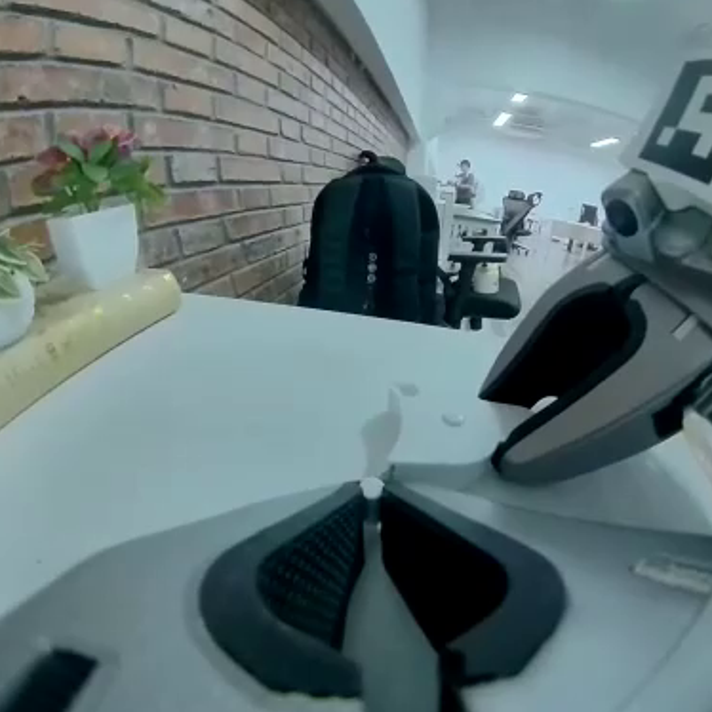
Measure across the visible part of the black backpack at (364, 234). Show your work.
Actual span ≈ 30.6 cm
Edge pixels: (311, 227), (439, 245)
Span in the image = √((439 - 311)² + (245 - 227)²) = 129 px
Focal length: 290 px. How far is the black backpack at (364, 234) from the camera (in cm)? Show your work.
Depth = focal length × actual span / span in the image = 290 × 30.6 / 129 = 68.8 cm
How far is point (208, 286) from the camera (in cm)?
50.0
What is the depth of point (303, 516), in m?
0.080
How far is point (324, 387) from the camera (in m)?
0.182
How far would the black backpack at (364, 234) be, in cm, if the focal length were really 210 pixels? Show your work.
Depth = focal length × actual span / span in the image = 210 × 30.6 / 129 = 49.8 cm
